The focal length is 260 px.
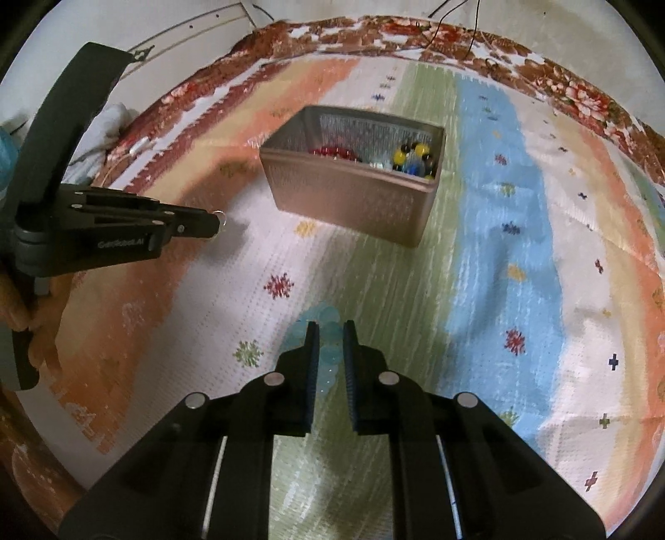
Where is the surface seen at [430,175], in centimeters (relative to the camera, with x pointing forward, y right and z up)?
(17.9, 7.6, 7.2)

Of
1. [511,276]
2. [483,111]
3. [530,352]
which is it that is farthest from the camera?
[483,111]

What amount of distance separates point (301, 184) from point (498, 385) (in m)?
0.210

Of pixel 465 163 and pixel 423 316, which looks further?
pixel 465 163

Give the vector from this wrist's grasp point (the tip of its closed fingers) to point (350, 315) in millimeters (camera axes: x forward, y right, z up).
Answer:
(54, 11, 2)

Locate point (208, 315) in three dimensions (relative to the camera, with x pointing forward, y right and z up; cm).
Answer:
(18.9, -10.2, -3.8)

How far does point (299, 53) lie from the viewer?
1.736 ft

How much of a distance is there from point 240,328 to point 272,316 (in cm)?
2.7

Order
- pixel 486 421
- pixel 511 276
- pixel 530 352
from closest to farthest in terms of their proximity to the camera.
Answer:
pixel 486 421 → pixel 530 352 → pixel 511 276

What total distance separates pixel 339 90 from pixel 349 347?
432mm

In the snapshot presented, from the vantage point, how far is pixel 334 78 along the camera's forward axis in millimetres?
398

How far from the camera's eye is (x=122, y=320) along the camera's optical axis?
0.613 feet

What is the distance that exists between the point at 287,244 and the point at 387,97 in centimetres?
31.3

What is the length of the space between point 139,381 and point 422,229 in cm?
27.5

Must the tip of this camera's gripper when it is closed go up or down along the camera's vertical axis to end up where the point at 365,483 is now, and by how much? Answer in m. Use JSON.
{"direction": "down", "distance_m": 0.100}

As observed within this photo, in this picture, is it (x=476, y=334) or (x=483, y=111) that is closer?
(x=476, y=334)

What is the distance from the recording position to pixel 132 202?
0.137 m

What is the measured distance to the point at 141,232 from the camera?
0.311 feet

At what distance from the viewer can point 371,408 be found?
69 mm

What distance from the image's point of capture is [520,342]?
14.3 cm

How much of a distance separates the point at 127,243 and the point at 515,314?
0.802ft

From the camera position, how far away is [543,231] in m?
0.193

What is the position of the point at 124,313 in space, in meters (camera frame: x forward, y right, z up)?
(0.191, -0.210, -0.045)

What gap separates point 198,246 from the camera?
0.222 meters

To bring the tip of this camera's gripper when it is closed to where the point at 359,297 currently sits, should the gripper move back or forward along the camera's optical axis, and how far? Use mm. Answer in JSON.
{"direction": "forward", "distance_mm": 61}

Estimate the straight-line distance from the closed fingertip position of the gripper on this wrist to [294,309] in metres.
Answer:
0.068

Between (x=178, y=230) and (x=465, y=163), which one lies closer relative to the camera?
(x=178, y=230)
